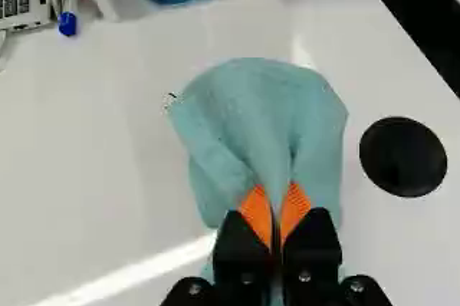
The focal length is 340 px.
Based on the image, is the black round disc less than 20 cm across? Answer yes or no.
yes
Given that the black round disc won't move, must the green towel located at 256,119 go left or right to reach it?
right
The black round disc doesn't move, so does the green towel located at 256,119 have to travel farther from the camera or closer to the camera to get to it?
farther
